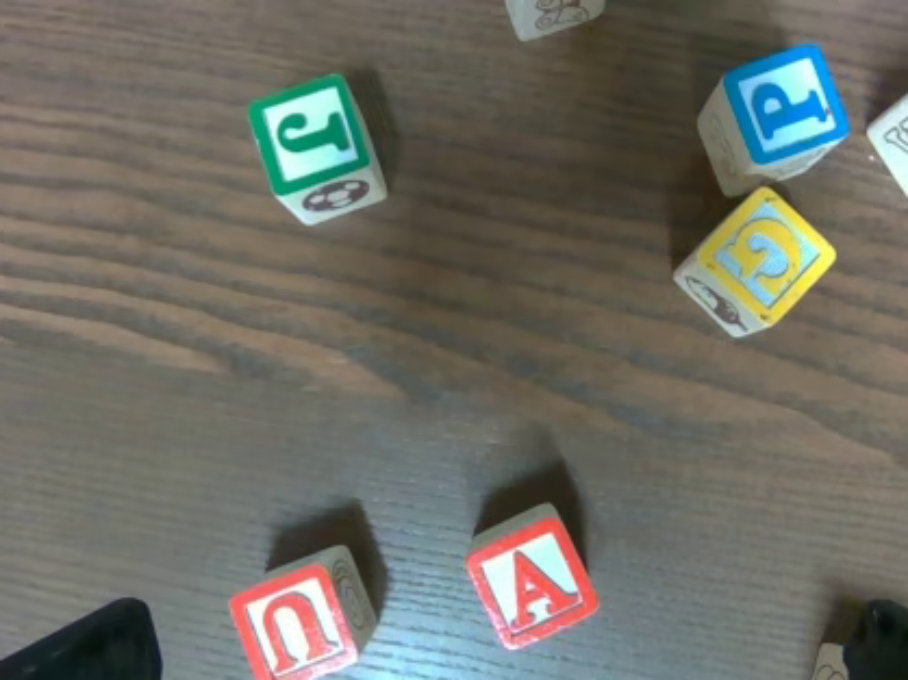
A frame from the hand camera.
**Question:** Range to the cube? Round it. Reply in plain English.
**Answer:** It's 20 centimeters away.

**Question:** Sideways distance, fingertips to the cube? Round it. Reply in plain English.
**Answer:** Looks like 1 centimeter right.

